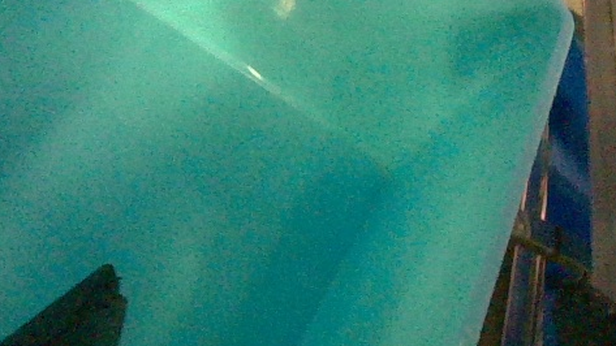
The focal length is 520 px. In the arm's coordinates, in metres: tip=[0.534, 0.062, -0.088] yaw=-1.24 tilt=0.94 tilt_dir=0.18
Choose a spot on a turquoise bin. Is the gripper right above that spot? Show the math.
Turquoise bin: at (222, 72)
Going straight down, the gripper lands at: (263, 327)
Error right in the picture ≈ -0.022 m
Error up in the picture ≈ 0.108 m
Picture right, in the arm's axes = (cos(yaw), sin(yaw)) = (cos(-1.24), sin(-1.24)) = (0.325, -0.946)
Picture up, in the arm's axes = (-sin(yaw), cos(yaw)) = (0.946, 0.325)
Move = error right × picture right + error up × picture up = -0.022 × (0.325, -0.946) + 0.108 × (0.946, 0.325) = (0.095, 0.056) m
Goal = tip + move = (0.534, 0.062) + (0.095, 0.056) = (0.629, 0.118) m
Distance to move = √(0.095² + 0.056²) = 0.110 m
Lined up (within 0.02 m)? 0.110 ≥ 0.02, so no
